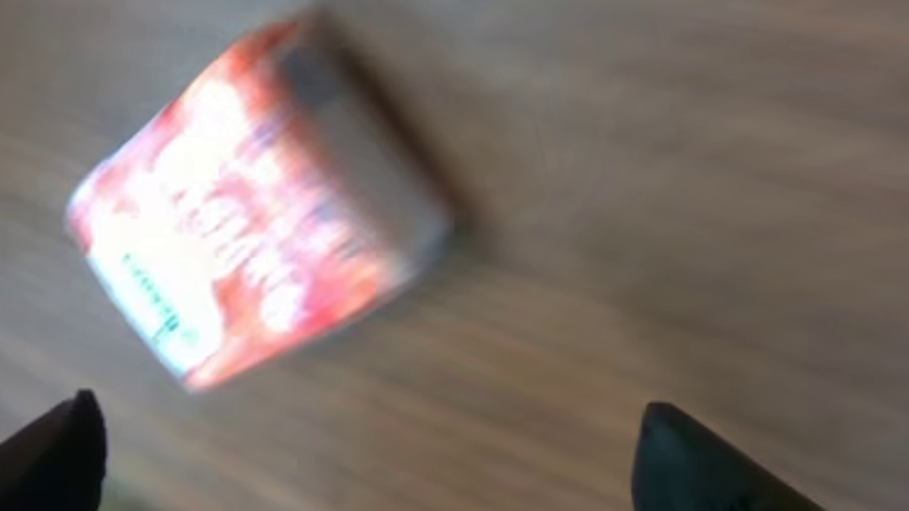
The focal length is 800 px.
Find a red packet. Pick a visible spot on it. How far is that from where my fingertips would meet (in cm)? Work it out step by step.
Where the fingertips would meet: at (366, 440), depth ≈ 9.5 cm
Red packet: at (259, 219), depth ≈ 15.6 cm
Ahead = object depth − fingertip depth = 15.6 − 9.5 = 6.1 cm
Right of the fingertips ≈ -2.1 cm
Down from the fingertips ≈ -2.1 cm
Total distance = √(ahead² + right² + down²) = √(6.1² + (-2.1)² + (-2.1)²) = 6.8 cm
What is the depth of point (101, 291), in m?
0.228
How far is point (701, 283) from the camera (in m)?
0.146
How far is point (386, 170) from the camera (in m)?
0.153
